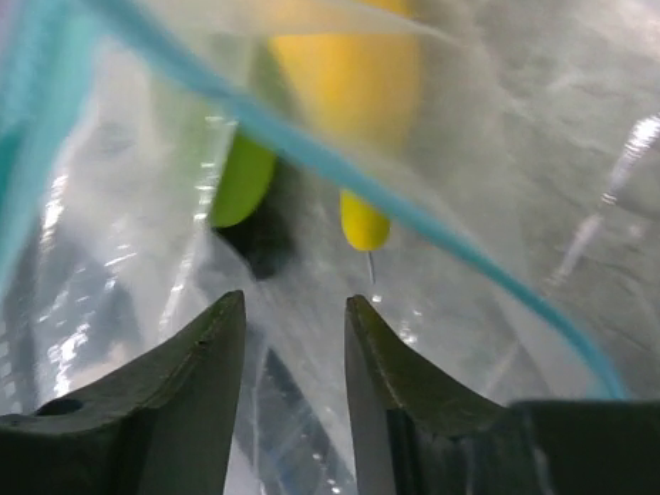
- estimated depth of the spot at pixel (263, 354): 33.2cm
- distance from camera to the spot at pixel (492, 19): 12.2cm
- viewer distance to the spot at pixel (209, 394): 10.7cm
- depth at the spot at pixel (413, 354): 10.1cm
- lens-to-spot at pixel (485, 373) distance: 15.9cm
